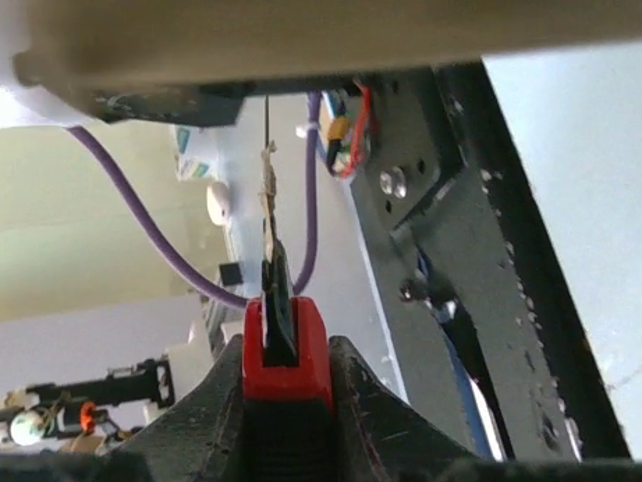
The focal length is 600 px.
In this image, the depth of point (506, 379) is roughly 0.8 feet.
Looking through the camera, point (135, 329) is about 6.5 feet away.
Point (506, 379) and point (201, 124) are 0.6 feet apart.
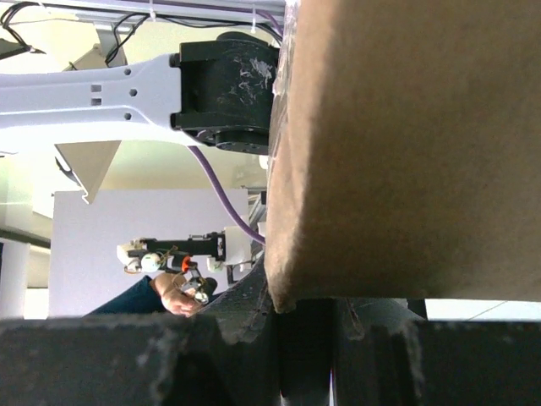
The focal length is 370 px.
In this image, the depth of point (139, 147) is roughly 5.7 feet.
Looking through the camera, point (199, 63) is about 0.9 feet away.
Point (371, 225) and point (199, 63) are 0.8 feet apart.
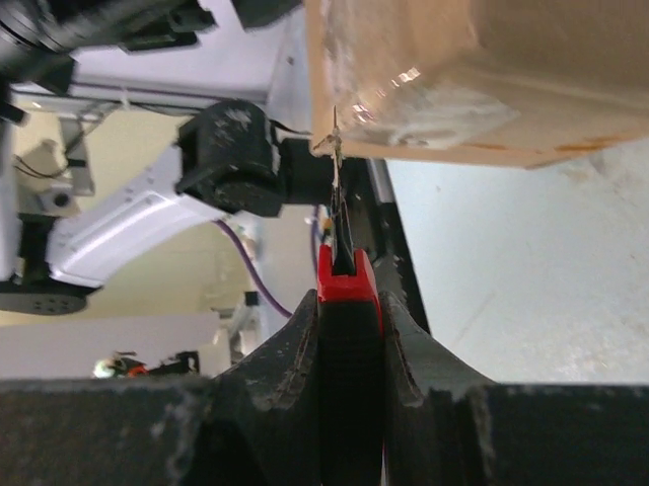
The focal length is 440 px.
In this image, the depth of point (109, 226) is roughly 1.3 feet.
Looking through the camera, point (398, 289) is about 1.1 feet away.
Point (109, 226) and point (194, 183) are 0.4 feet apart.
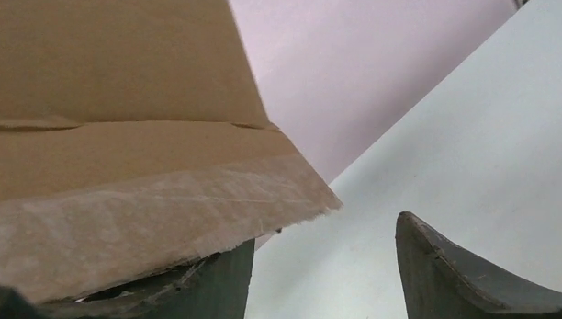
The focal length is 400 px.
In this image, the depth of point (306, 224) is roughly 2.1 feet.
Looking through the camera, point (467, 169) is about 1.5 feet away.
Point (467, 169) and point (537, 122) are 0.3 feet apart.
